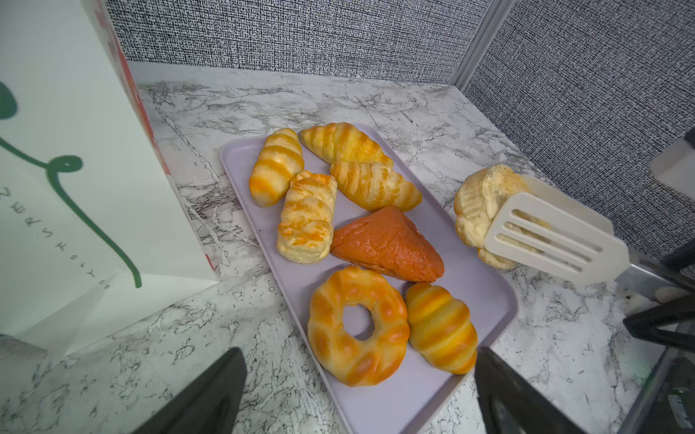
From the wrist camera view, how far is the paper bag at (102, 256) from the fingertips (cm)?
18.2
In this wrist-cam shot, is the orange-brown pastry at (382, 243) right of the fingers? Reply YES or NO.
YES.
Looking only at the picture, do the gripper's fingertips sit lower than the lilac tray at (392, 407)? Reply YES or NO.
NO.
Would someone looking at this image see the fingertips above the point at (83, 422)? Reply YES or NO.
YES.
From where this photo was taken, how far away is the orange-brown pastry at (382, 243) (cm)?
27.4
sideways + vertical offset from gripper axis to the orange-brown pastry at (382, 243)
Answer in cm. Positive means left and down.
-3.1, 5.5
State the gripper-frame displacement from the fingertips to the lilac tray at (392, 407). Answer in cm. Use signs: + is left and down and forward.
-3.3, 15.6, 6.7
